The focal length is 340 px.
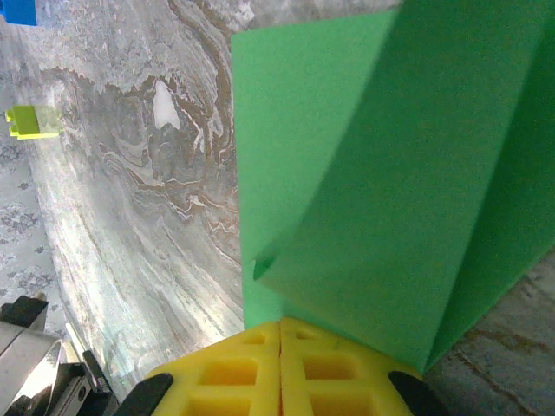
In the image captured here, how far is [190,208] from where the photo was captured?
127 millimetres

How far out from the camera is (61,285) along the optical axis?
1.888 feet

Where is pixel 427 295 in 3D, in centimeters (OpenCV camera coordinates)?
(2.7, 1.6, 6.0)

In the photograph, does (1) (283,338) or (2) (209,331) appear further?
(2) (209,331)

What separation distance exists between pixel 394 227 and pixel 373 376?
0.03 m

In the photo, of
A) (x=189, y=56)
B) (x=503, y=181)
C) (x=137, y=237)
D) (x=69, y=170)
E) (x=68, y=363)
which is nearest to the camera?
(x=503, y=181)

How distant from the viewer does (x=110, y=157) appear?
0.627ft

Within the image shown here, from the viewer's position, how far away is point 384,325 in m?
0.07

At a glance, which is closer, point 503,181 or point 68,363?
point 503,181

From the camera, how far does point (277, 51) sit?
2.95 inches

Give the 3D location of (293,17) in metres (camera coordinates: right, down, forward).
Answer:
(0.003, -0.040, 0.071)

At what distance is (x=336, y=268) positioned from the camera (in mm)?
74

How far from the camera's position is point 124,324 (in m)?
0.26

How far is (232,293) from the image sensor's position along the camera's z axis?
117 millimetres

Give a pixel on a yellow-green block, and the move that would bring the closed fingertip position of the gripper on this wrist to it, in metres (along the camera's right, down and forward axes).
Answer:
[33,121], offset (-0.273, -0.131, 0.278)

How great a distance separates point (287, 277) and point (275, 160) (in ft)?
0.10

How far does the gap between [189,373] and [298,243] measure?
36 mm

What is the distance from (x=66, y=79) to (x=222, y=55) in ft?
0.65
